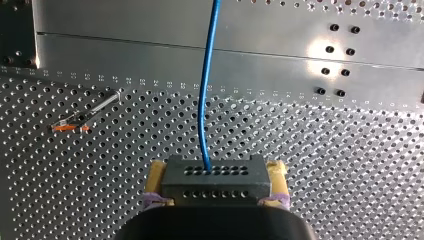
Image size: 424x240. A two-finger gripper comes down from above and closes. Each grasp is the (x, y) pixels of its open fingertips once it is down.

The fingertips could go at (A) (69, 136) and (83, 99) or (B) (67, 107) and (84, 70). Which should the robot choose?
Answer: A

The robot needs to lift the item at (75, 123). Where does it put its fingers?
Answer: [[77, 105], [80, 131]]

